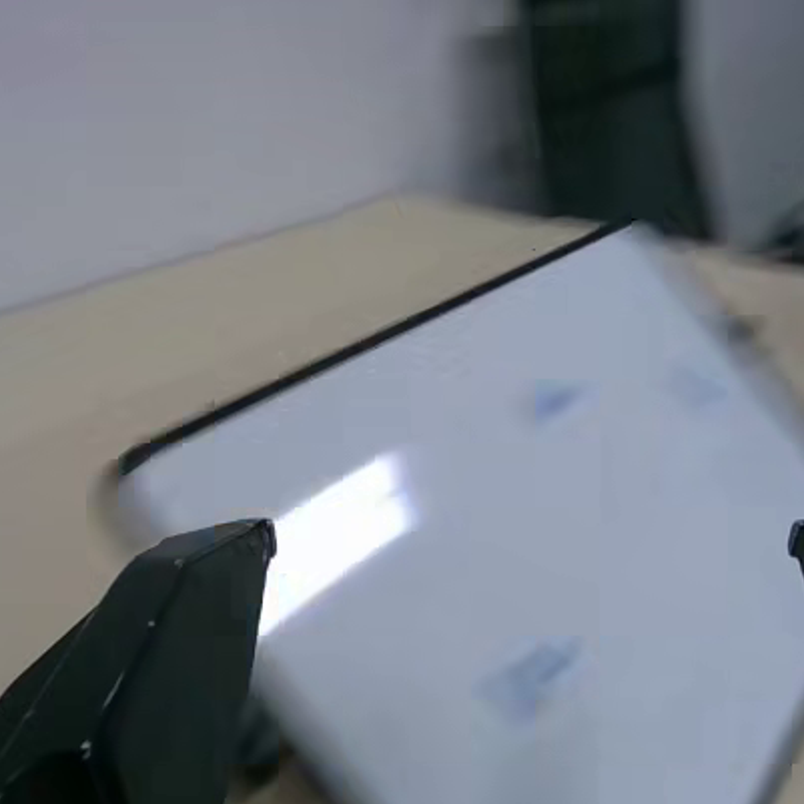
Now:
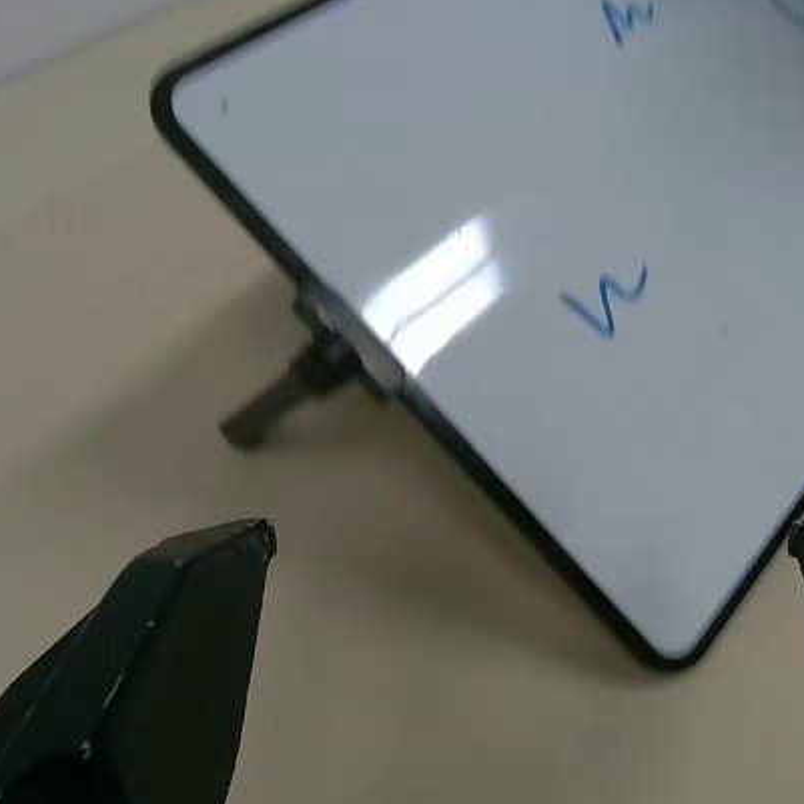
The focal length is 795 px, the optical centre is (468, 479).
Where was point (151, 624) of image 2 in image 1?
on the gripper
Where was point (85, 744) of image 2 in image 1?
on the gripper
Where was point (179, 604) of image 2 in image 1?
on the gripper
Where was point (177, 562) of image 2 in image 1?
on the gripper
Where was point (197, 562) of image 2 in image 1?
on the gripper
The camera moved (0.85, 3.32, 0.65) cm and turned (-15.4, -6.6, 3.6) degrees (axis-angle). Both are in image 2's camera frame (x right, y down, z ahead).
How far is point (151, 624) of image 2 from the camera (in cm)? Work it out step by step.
Same point in image 1: it moves with the camera, so can't triangulate
Estimated depth ≈ 6.8 cm
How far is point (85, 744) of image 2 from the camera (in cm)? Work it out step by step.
Same point in image 1: it moves with the camera, so can't triangulate
Estimated depth ≈ 5.8 cm
